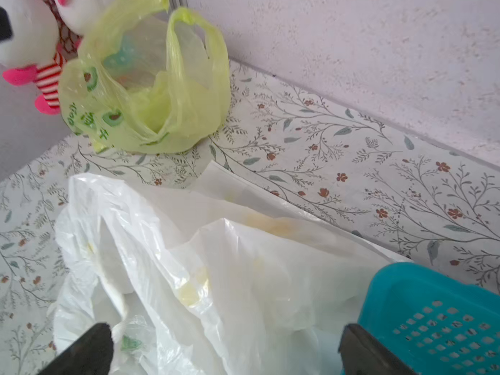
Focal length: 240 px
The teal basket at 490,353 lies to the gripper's right.
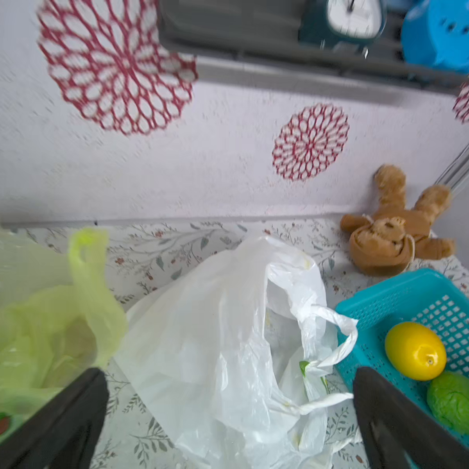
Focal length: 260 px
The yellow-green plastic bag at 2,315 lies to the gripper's left.
